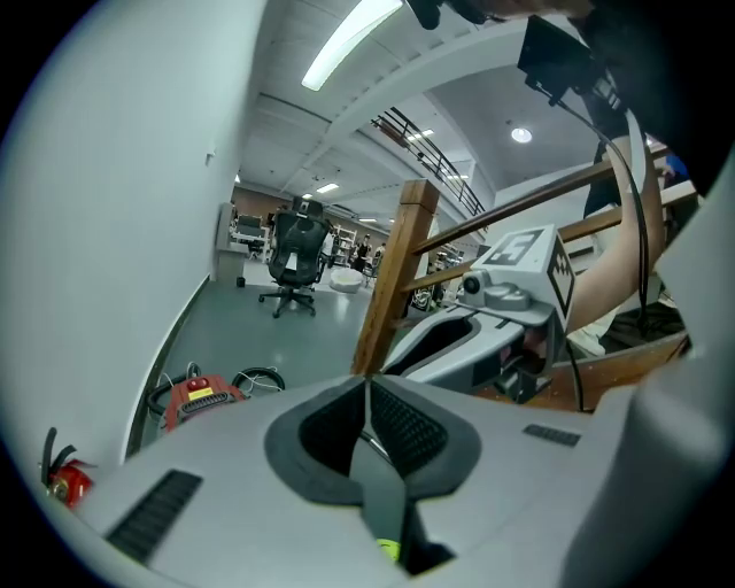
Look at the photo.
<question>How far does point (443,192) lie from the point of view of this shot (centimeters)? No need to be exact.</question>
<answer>around 353 centimeters</answer>
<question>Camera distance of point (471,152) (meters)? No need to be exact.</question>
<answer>around 3.77 meters</answer>
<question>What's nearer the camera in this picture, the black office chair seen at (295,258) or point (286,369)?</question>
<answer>point (286,369)</answer>
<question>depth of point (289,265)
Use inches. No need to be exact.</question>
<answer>around 63 inches</answer>
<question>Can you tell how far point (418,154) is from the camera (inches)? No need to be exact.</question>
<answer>around 126 inches</answer>
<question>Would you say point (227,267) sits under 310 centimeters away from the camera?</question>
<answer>yes</answer>
